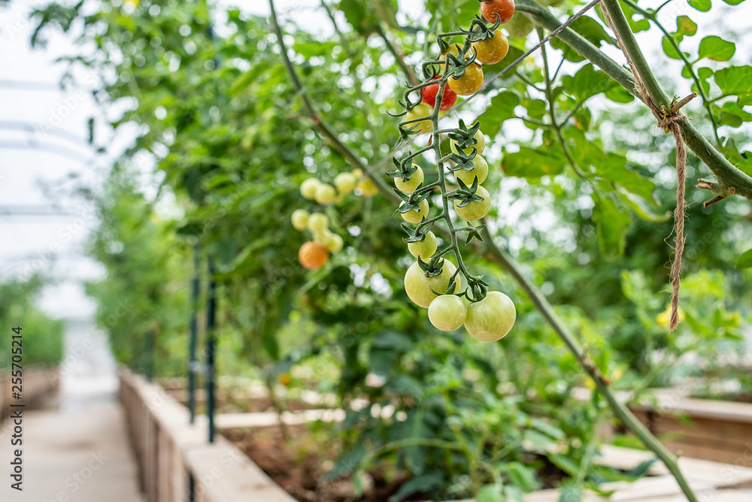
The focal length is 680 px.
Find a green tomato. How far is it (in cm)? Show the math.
Position in the image: (426, 283)
Edges: (404, 291), (456, 269)
Size in pixels = √((456 − 404)² + (291 − 269)²) = 56 px
Real size ≈ 3.0 cm
Depth = focal length × real size / size in pixels = 680 × 3.0 / 56 = 36.4 cm
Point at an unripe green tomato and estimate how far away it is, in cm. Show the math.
Position in the image: (490, 317)
Edges: (470, 335), (510, 300)
Size in pixels = √((510 − 470)² + (335 − 300)²) = 53 px
Real size ≈ 2.8 cm
Depth = focal length × real size / size in pixels = 680 × 2.8 / 53 = 35.9 cm
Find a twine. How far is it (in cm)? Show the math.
Position in the image: (673, 128)
Edges: (603, 8), (677, 324)
Size in pixels = √((677 − 603)² + (324 − 8)²) = 325 px
Real size ≈ 18.8 cm
Depth = focal length × real size / size in pixels = 680 × 18.8 / 325 = 39.3 cm
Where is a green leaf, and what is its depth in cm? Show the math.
Position in the image: (611, 226)
Edges: (606, 196), (614, 257)
Size in pixels = √((614 − 606)² + (257 − 196)²) = 62 px
Real size ≈ 6.0 cm
Depth = focal length × real size / size in pixels = 680 × 6.0 / 62 = 65.8 cm
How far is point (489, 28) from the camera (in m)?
0.38
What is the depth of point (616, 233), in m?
0.68
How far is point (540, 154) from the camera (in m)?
0.62
